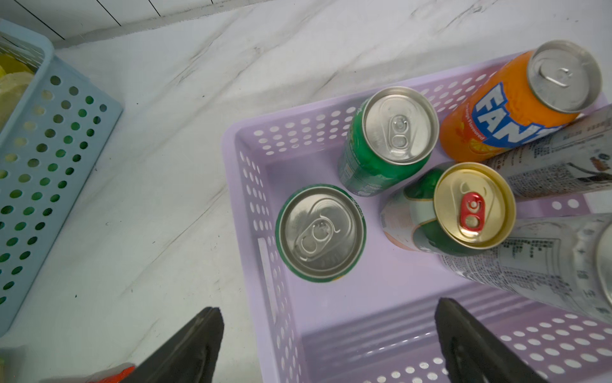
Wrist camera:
Input: Do you know how far the fingertips are from the lilac basket at pixel (351, 329) in cm?
Output: That's about 16.6 centimetres.
Input: How far off are the gripper fingertips from the adjacent orange Fanta can at pixel (538, 92) in cm?
Output: Close to 20.2 centimetres.
Input: Need to align with the green can at pixel (389, 144): what's my horizontal and vertical correction in cm?
Output: Jog 5.0 centimetres to the right and 4.9 centimetres up.
Input: fingertips—the gold-topped can at pixel (451, 214) distance in cm?
Output: It measures 10.5 centimetres.
Input: Along the direction of approach, how far does the green can at pixel (389, 144) lie ahead of the tips in cm?
Output: 8.1 centimetres in the pointing direction.
